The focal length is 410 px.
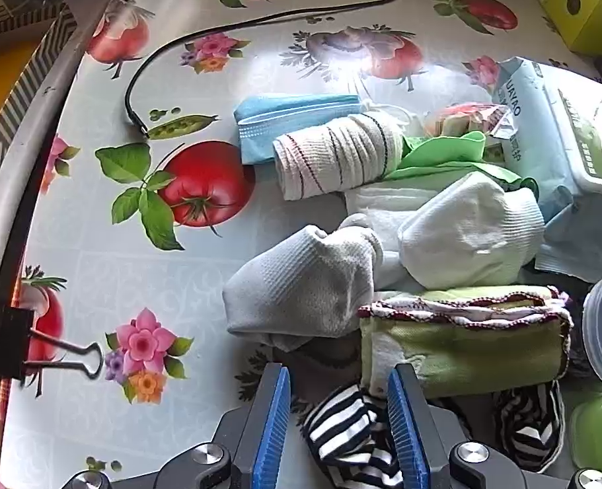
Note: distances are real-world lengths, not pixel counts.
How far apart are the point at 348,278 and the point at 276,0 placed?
0.306m

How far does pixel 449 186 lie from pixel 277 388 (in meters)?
0.175

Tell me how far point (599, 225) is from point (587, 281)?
3.7 centimetres

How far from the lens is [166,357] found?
229 millimetres

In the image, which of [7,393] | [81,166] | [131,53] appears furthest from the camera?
[131,53]

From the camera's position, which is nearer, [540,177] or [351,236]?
[351,236]

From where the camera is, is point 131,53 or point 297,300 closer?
point 297,300

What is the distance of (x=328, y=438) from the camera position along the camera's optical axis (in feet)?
0.609

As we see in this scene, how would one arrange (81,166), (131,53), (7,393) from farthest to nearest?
(131,53)
(81,166)
(7,393)

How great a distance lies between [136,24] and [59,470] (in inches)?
14.33

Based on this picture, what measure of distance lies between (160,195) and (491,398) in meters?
0.253

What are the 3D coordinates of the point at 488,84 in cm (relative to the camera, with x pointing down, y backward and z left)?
(-14.4, -31.0, -16.0)

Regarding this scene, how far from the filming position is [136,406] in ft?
0.714

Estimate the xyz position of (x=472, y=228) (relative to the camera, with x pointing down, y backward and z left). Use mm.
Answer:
(-10, -203, -91)

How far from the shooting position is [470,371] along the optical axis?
189 millimetres

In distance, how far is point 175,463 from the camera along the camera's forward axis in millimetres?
74

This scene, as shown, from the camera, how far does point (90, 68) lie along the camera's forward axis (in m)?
0.288

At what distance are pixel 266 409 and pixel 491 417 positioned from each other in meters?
0.178

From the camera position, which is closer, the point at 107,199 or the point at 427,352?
the point at 427,352

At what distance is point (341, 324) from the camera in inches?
8.09

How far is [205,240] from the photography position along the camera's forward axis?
0.257 meters

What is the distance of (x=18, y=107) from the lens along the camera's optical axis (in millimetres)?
301

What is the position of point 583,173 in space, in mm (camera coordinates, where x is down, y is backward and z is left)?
(-46, -199, -168)
